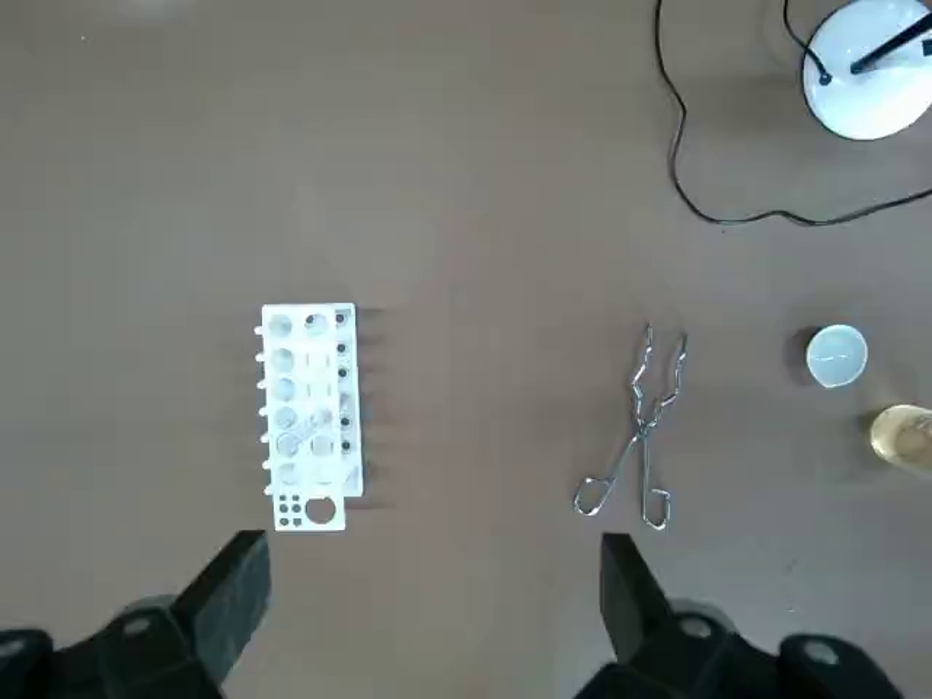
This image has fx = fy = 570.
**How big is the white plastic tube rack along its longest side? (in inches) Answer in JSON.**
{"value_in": 9}

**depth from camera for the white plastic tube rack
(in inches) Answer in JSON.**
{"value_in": 22}

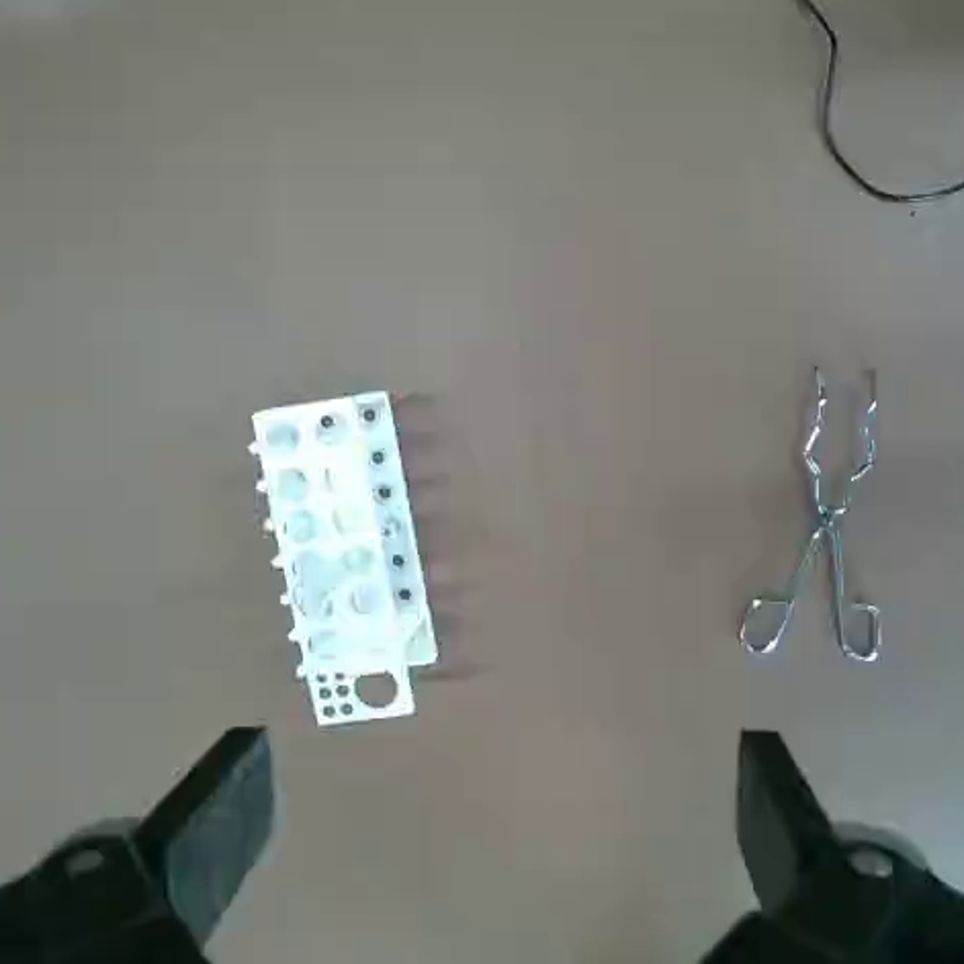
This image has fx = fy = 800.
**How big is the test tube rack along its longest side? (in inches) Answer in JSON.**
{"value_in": 9}

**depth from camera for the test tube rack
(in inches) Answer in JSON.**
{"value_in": 21}

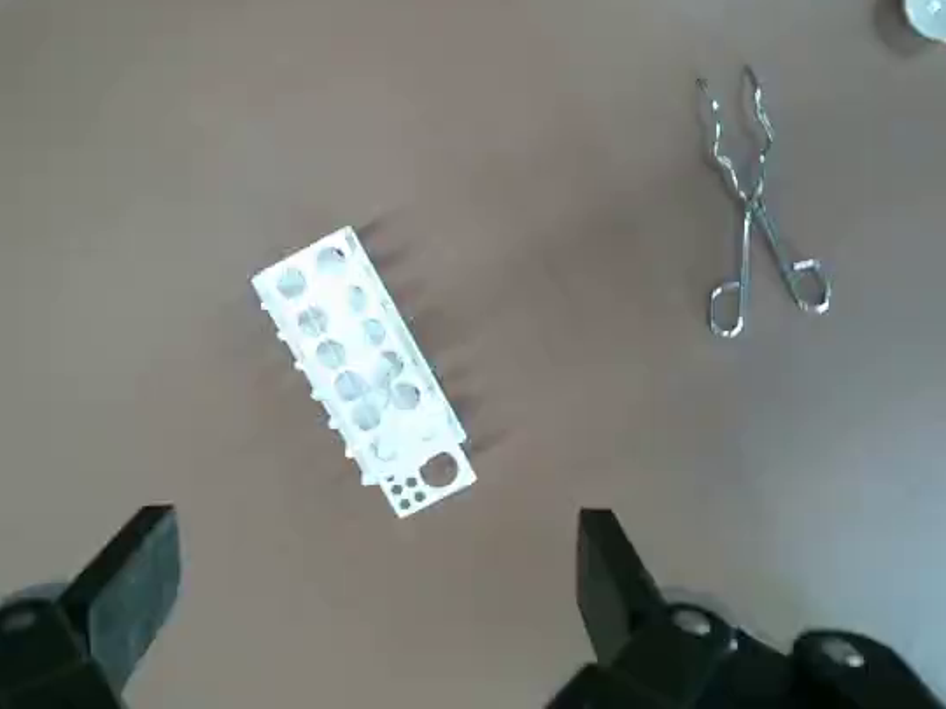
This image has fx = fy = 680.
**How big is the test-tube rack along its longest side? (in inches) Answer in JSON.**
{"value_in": 9}

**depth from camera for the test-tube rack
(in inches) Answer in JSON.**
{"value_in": 21}

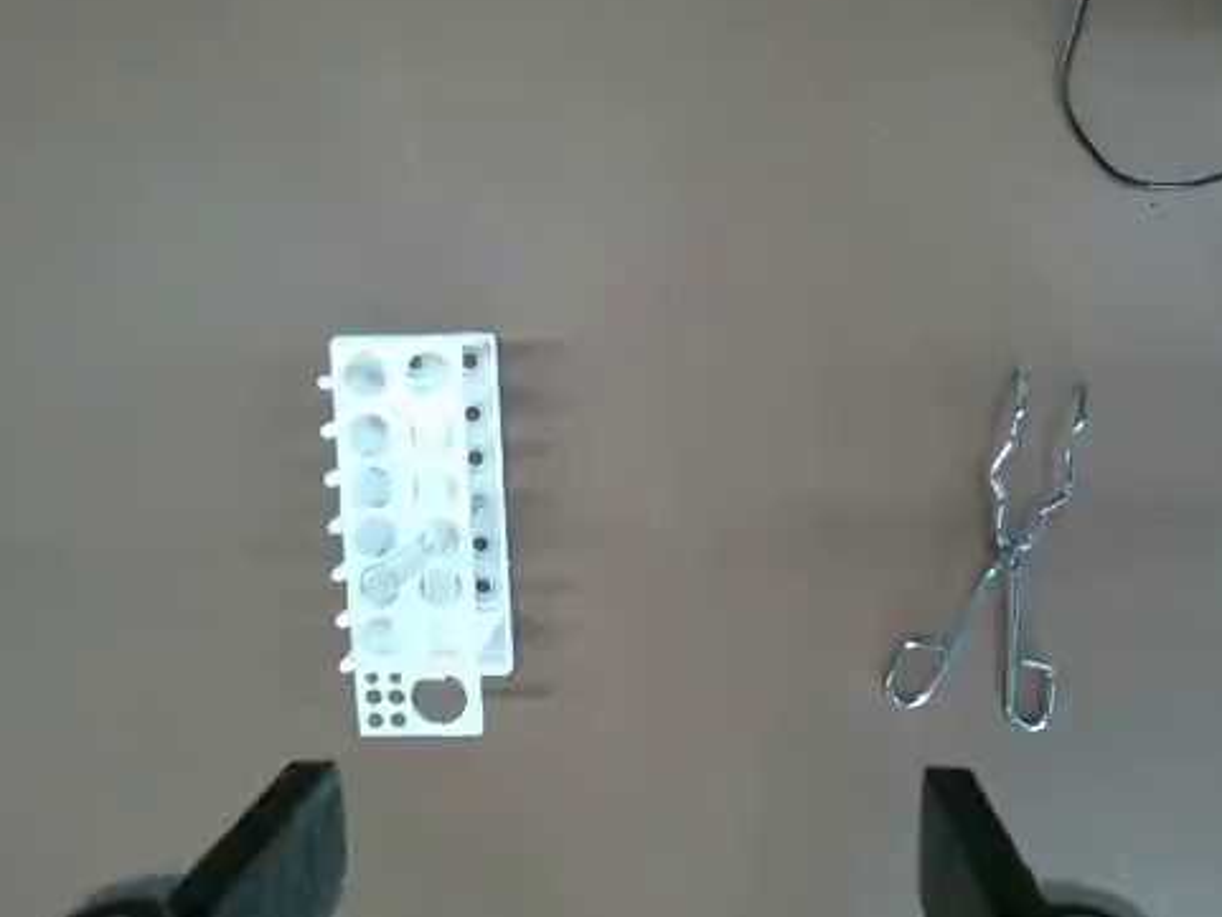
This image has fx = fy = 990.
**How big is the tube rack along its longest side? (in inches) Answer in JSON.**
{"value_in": 9}

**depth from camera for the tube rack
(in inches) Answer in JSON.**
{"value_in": 21}

